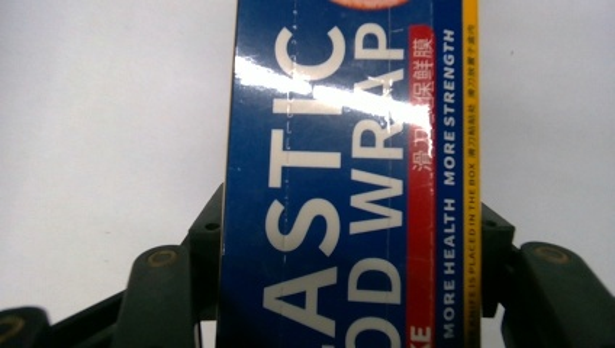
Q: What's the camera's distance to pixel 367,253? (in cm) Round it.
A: Around 7 cm
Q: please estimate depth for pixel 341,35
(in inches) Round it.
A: Around 3 in
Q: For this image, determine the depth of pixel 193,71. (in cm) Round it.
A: Around 15 cm
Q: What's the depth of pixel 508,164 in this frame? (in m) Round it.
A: Around 0.14 m
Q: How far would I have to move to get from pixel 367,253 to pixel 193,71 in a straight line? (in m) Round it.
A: Around 0.13 m
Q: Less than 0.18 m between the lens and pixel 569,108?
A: Yes
